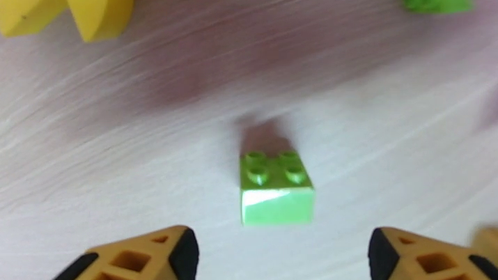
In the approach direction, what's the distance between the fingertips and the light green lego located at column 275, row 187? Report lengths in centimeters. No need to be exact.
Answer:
~3 cm.
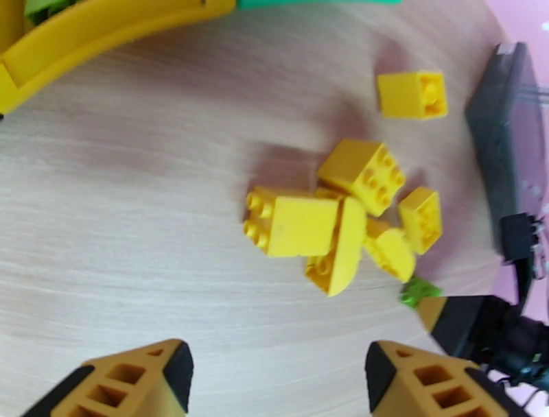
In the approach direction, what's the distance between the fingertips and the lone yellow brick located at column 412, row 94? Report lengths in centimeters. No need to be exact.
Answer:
~12 cm.
